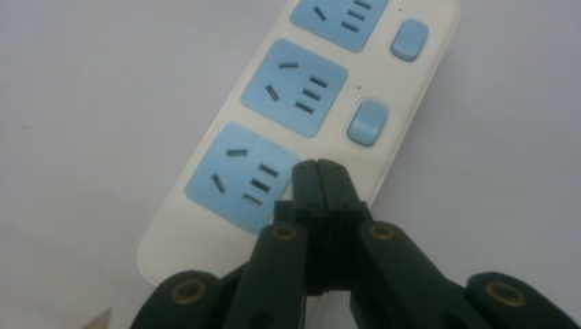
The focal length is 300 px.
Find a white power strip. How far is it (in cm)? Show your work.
Location: (325, 98)
Endpoints: (231, 96), (377, 187)
Apparent span = sqrt((377 - 231)^2 + (187 - 96)^2) = 172 px
Real span ≈ 6.8 cm
Distance = focal length * real span / apparent span = 300 * 6.8 / 172 = 11.9 cm
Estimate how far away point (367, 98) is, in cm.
12.0
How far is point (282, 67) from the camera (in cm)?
12.2
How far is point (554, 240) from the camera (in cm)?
13.7
